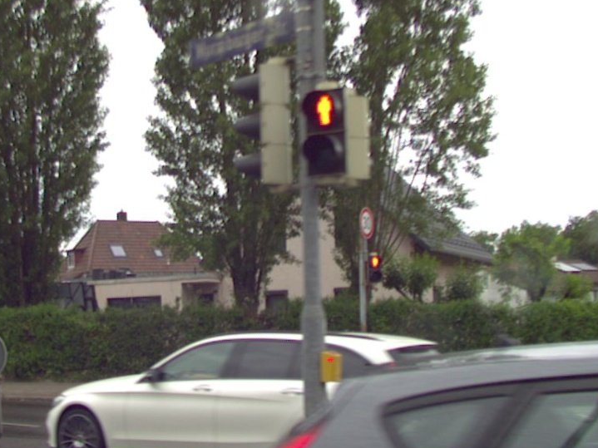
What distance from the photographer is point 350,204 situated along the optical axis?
62.9ft

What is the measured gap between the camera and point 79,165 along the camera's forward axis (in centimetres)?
2083

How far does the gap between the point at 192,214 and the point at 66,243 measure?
3.44m

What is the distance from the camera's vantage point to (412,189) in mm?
18511

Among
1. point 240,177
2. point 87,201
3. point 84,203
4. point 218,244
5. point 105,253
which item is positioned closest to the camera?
point 240,177

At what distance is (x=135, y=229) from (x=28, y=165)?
36.5m

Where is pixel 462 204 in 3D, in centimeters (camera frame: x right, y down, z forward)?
(349, -35, 1929)

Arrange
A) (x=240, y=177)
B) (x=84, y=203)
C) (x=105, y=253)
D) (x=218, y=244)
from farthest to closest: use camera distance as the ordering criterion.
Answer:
(x=105, y=253) > (x=84, y=203) > (x=218, y=244) > (x=240, y=177)

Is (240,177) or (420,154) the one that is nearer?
(240,177)

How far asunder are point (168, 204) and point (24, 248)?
434 cm

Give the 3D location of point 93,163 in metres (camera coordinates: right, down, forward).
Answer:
(-5.21, -1.54, 20.90)

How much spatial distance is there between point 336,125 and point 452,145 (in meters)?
13.5

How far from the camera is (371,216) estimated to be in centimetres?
2063

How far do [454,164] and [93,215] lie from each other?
8.49m

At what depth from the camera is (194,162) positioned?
18.5 metres

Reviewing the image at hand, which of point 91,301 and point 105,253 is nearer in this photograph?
point 91,301

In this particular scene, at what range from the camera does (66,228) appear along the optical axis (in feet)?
69.0

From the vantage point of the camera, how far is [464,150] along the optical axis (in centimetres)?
2033

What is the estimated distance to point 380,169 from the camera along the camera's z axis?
18727mm

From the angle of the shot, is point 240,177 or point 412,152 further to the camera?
point 412,152

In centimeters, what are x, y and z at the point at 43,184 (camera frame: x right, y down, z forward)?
(-699, -114, 2230)

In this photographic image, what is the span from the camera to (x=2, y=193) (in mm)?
19526

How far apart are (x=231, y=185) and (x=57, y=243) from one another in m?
6.21
